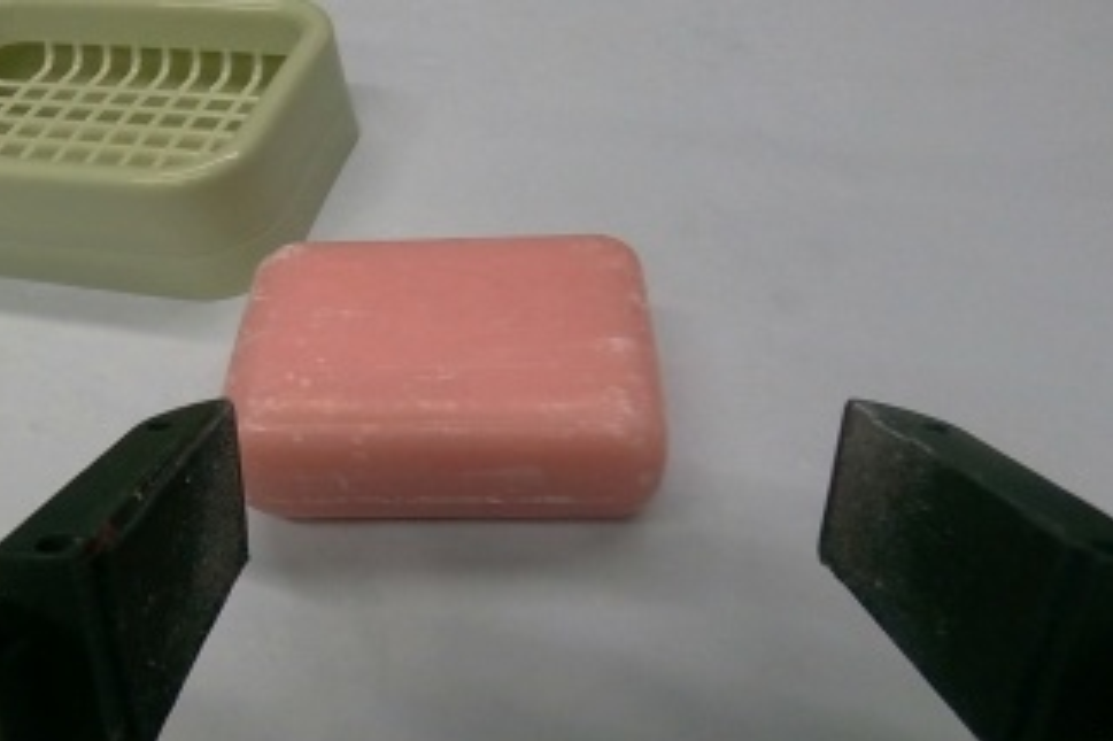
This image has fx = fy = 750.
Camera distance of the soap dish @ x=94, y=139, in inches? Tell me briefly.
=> The camera sees the soap dish @ x=94, y=139 at a depth of 8.0 in.
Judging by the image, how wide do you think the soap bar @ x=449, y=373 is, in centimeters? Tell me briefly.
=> The soap bar @ x=449, y=373 has a width of 7.5 cm.
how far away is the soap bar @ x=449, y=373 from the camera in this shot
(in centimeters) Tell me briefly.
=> Relative to the camera, the soap bar @ x=449, y=373 sits at a depth of 12.7 cm.
